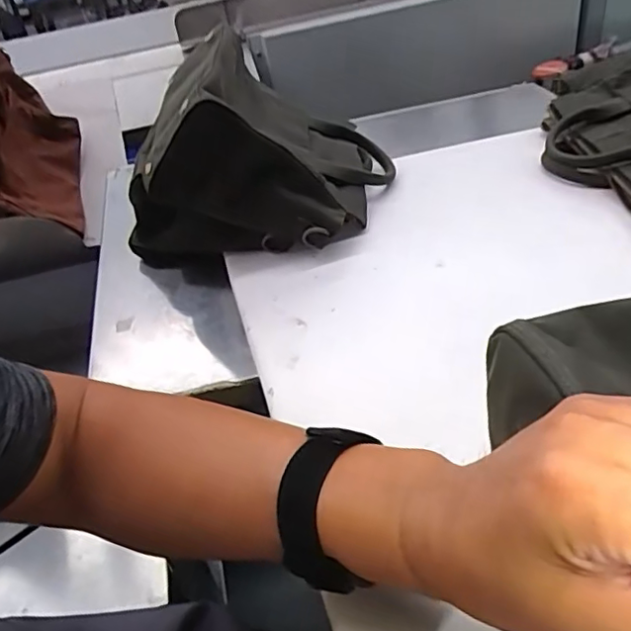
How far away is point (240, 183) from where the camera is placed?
55.3 centimetres

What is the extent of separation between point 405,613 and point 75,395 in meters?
0.221

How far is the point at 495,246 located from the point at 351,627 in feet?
1.186

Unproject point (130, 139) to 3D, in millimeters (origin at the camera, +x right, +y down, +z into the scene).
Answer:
(-326, -308, 1029)

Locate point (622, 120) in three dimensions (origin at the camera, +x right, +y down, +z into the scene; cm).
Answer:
(33.9, -21.5, 64.6)

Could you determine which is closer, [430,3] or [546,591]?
[546,591]

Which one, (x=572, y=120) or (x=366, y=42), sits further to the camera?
(x=366, y=42)

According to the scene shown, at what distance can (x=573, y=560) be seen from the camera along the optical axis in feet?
0.564

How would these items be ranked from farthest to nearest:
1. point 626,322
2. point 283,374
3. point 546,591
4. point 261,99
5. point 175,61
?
1. point 175,61
2. point 261,99
3. point 283,374
4. point 626,322
5. point 546,591

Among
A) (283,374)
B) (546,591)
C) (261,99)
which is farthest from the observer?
(261,99)

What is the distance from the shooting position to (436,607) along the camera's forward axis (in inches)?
12.22

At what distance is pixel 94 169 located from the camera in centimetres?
102.7

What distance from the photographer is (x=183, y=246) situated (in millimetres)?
605

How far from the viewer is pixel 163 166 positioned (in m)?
0.540

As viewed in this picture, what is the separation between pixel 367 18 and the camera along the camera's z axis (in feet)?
3.697

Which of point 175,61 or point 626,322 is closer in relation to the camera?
point 626,322

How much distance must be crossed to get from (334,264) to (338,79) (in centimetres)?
73.0

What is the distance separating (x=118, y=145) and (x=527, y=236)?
761 millimetres

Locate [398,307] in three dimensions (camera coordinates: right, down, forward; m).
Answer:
(0.072, -0.007, 0.511)

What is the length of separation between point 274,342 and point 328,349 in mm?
49

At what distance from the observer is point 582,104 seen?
708mm

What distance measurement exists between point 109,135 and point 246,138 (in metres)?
0.611

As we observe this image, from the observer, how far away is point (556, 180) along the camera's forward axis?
2.094 feet
